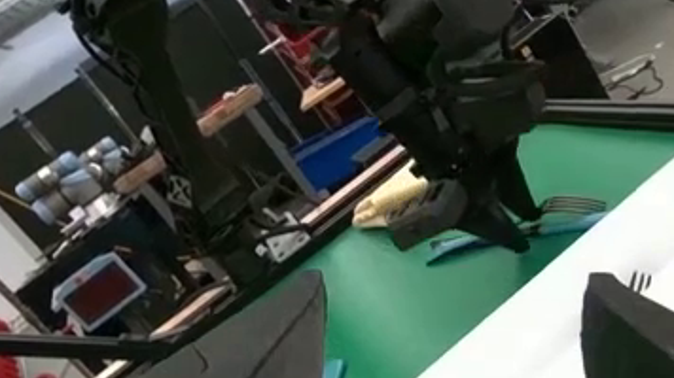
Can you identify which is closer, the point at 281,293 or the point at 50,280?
the point at 281,293

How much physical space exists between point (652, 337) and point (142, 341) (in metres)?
0.762

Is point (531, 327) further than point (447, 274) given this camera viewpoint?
No

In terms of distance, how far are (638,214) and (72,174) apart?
310.2 centimetres

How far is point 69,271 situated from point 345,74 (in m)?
2.835

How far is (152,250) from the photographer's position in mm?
2999

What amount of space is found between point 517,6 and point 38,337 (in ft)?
2.151

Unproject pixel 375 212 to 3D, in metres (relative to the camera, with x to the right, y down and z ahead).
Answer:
(0.046, 0.027, 0.688)

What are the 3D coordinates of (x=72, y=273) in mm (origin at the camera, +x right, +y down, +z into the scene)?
(-1208, 389, 2938)

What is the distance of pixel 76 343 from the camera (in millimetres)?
748

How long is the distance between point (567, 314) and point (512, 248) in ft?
0.451

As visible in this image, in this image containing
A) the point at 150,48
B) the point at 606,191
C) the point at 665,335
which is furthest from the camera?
the point at 150,48

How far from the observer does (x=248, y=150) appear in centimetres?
373.4

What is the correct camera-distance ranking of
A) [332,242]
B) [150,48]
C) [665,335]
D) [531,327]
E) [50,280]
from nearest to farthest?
[665,335], [531,327], [150,48], [332,242], [50,280]

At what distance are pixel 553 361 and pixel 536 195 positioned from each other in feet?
0.783

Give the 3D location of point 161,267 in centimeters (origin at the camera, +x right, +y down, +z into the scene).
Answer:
(-83.6, 38.0, 304.6)

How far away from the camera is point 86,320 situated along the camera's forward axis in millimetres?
2910

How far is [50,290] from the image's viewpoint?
9.648 ft

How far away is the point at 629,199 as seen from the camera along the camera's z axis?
339mm

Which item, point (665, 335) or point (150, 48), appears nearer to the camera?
point (665, 335)

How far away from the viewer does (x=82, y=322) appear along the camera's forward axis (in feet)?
9.540

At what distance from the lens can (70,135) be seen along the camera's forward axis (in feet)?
15.732

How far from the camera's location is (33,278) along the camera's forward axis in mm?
2923
